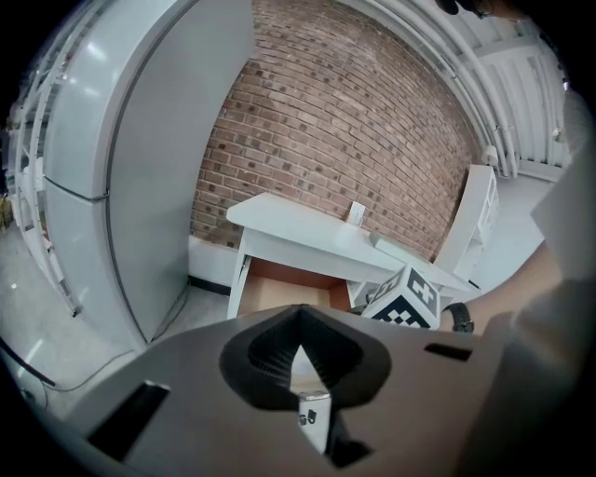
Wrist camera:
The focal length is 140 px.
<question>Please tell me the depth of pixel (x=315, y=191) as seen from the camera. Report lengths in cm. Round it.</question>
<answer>76cm</answer>
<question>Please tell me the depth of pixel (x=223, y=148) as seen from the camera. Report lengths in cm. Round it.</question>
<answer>60cm</answer>
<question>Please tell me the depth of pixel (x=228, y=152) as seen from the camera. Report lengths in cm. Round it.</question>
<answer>61cm</answer>
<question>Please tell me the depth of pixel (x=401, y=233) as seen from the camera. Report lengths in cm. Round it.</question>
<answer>97cm</answer>
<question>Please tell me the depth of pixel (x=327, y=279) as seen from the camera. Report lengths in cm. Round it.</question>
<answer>42cm</answer>
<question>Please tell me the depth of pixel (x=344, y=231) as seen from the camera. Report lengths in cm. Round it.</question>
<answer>43cm</answer>
